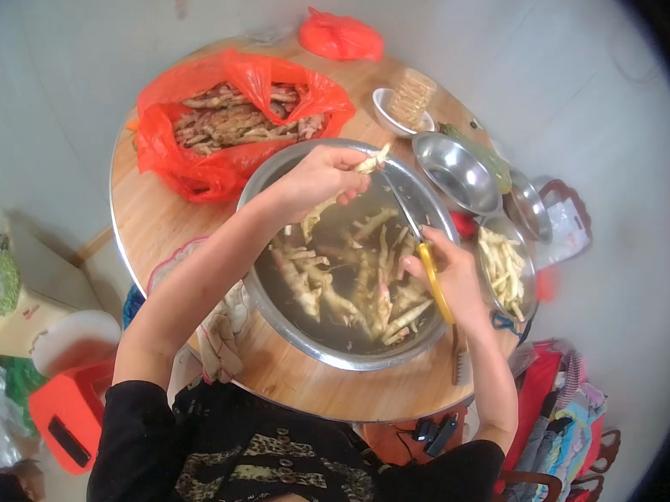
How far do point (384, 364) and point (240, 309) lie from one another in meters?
0.22

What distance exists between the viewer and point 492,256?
0.53 meters

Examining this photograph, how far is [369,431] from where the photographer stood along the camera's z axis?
65.9 cm

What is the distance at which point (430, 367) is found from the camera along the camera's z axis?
454 mm

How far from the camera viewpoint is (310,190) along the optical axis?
0.890ft

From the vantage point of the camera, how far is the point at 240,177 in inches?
15.38

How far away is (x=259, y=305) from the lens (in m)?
0.30

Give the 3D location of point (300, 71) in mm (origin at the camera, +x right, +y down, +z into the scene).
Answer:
(-52, -334, 407)

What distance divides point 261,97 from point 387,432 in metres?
0.92

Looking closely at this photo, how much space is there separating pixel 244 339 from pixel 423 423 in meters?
0.71

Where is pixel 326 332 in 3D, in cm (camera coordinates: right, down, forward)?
(-1.1, 10.8, 34.2)

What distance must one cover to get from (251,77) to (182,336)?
41.0 cm

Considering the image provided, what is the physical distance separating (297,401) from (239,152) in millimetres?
405

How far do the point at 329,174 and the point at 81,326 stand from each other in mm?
760

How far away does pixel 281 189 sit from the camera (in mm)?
269

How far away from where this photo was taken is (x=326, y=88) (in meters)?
0.42

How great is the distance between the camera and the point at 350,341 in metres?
0.34

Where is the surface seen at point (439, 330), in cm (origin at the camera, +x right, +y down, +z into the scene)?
(16.0, 11.7, 36.6)
